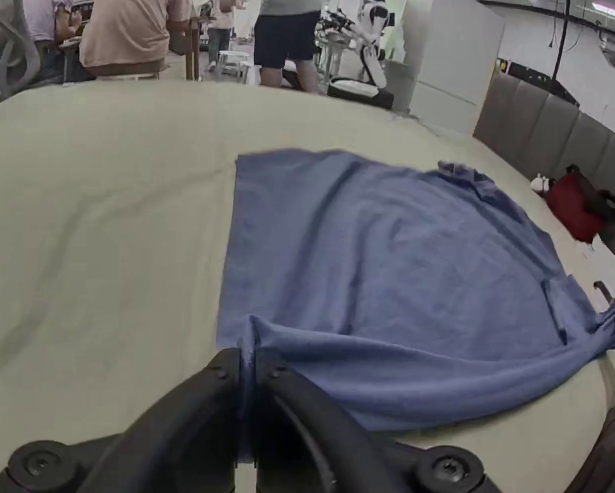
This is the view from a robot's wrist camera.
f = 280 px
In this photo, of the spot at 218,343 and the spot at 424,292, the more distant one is the spot at 424,292.
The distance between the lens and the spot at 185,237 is twenty-five centimetres.
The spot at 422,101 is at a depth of two hundred eighty-six centimetres.
